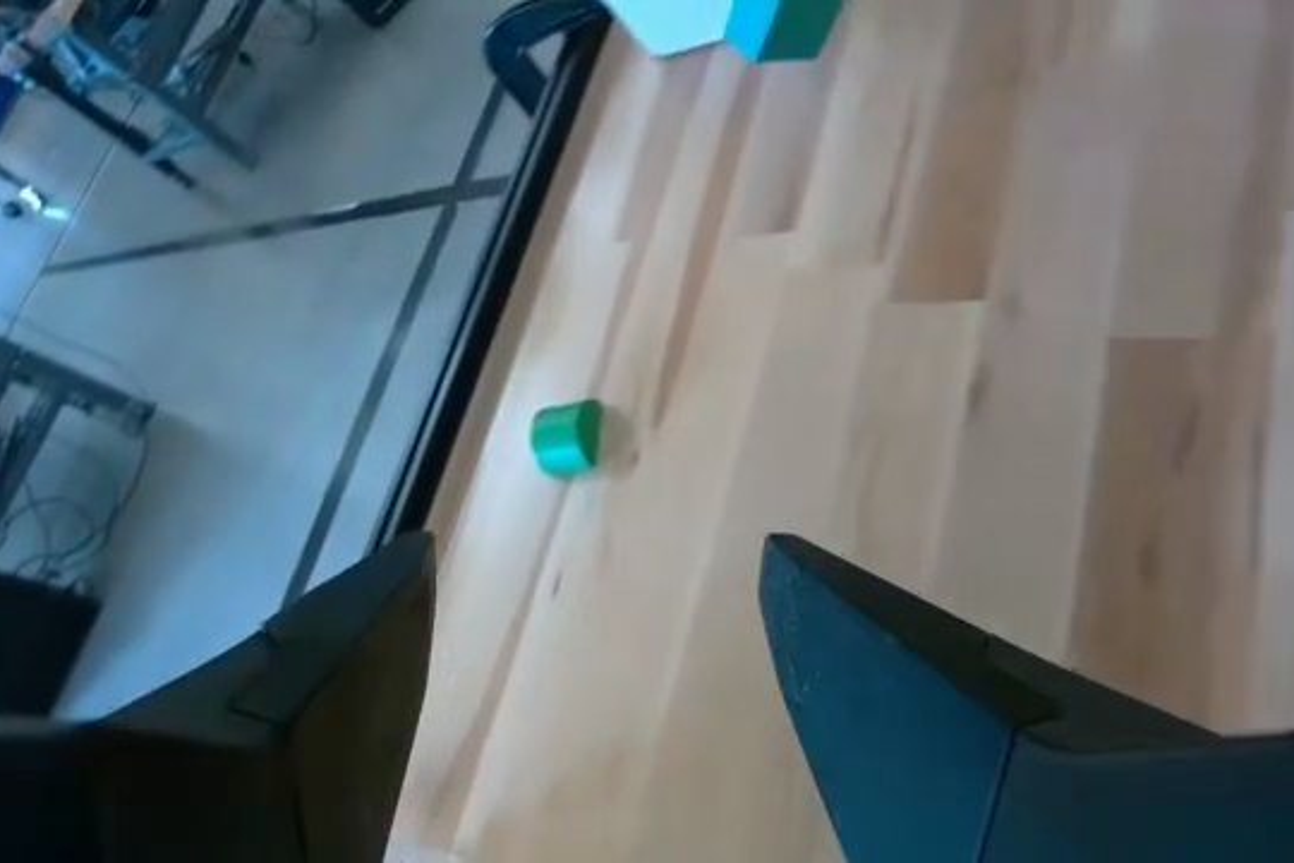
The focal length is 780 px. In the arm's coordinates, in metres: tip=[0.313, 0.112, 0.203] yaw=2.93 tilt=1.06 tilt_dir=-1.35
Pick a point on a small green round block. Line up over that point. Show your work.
Small green round block: at (569, 423)
Where the gripper would land: (960, 776)
Offset right in the picture ≈ -0.135 m
Offset up in the picture ≈ 0.180 m
Picture right, in the arm's axes = (cos(yaw), sin(yaw)) = (cos(2.93), sin(2.93)) = (-0.978, 0.210)
Picture up, in the arm's axes = (-sin(yaw), cos(yaw)) = (-0.210, -0.978)
Move = offset right · picture right + offset up · picture up = -0.135 · (-0.978, 0.210) + 0.180 · (-0.210, -0.978) = (0.094, -0.204) m
Target = tip + move = (0.313, 0.112) + (0.094, -0.204) = (0.407, -0.092) m
Length of the move = √(0.094² + (-0.204)²) = 0.225 m
Lined up to begin with (within 0.02 m)? 0.225 ≥ 0.02, so no
